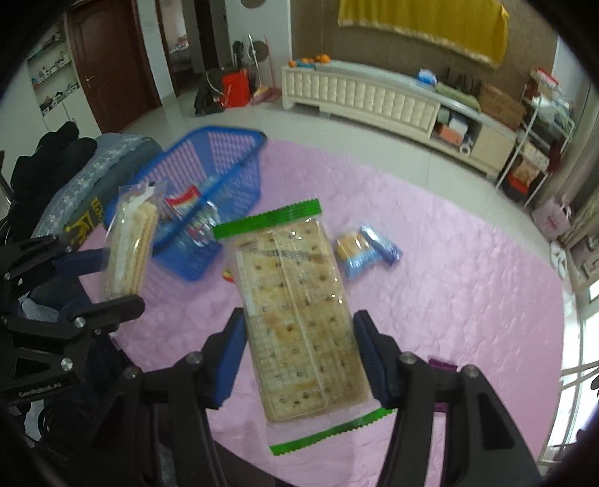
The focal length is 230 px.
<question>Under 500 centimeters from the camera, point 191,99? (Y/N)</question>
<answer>Y</answer>
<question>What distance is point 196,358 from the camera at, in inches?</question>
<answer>2.5</answer>
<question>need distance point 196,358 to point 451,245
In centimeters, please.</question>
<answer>42.5</answer>
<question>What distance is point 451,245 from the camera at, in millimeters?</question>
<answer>350</answer>
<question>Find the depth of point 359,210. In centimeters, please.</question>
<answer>39.5</answer>
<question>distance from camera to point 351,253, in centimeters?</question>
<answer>32.4</answer>
